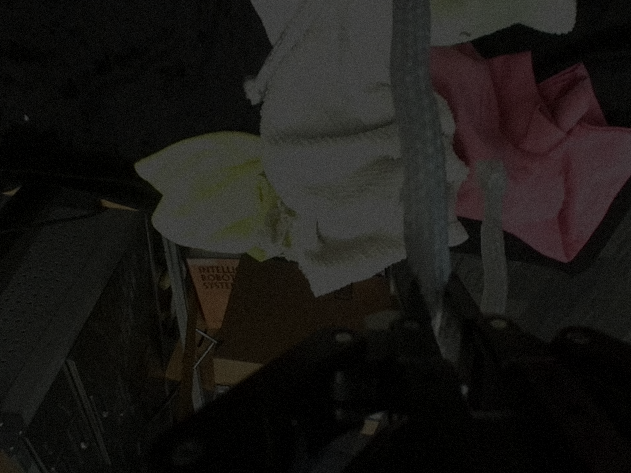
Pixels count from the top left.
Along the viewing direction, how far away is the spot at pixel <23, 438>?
98.4 centimeters

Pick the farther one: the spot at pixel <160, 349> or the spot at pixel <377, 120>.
The spot at pixel <160, 349>

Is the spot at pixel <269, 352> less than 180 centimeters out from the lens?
Yes

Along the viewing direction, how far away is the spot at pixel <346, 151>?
35.1 centimeters

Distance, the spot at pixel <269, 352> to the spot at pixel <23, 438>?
53.7 centimeters

